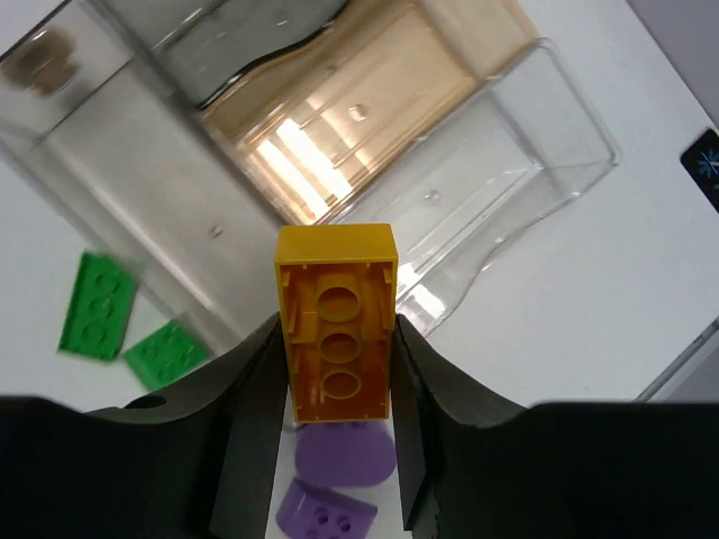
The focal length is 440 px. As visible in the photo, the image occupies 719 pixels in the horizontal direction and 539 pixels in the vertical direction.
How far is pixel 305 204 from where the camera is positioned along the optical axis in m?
0.28

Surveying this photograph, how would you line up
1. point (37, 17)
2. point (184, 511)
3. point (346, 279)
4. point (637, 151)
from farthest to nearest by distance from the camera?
point (637, 151)
point (37, 17)
point (346, 279)
point (184, 511)

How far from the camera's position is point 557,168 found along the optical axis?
0.985 ft

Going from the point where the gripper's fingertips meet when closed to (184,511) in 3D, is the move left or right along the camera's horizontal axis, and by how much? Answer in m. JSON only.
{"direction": "left", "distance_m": 0.019}

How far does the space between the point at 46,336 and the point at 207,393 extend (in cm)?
25.3

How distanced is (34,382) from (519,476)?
0.32 meters

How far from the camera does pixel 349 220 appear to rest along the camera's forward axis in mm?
287

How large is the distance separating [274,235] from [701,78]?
30.8 centimetres

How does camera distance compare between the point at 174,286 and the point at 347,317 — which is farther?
the point at 174,286

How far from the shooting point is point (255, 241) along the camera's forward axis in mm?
281

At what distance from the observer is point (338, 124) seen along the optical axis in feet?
0.92

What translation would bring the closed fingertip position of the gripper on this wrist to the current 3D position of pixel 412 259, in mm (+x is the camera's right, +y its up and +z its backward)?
(42, 27, -145)

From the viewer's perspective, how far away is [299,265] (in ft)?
0.39

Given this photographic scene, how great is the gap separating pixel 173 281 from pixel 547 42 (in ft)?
0.96

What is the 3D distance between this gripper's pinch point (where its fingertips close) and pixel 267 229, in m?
0.15

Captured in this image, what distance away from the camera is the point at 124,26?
0.26 metres

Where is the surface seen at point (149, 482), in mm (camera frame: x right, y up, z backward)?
(-26, -25, -53)

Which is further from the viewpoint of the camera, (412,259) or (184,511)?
(412,259)

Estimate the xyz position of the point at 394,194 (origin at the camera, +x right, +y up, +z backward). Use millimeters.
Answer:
(23, 53, -288)

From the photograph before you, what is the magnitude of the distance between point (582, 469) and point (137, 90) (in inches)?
12.02

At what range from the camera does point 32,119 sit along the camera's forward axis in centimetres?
25.4

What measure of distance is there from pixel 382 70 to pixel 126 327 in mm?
228

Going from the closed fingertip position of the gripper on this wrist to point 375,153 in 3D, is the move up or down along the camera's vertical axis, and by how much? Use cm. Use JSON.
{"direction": "up", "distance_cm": 9.6}

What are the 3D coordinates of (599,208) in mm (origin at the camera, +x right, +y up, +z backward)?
(168, 48, -307)

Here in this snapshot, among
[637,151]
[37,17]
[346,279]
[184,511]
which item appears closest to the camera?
[184,511]

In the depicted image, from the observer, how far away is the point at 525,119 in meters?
0.29

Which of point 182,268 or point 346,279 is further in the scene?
point 182,268
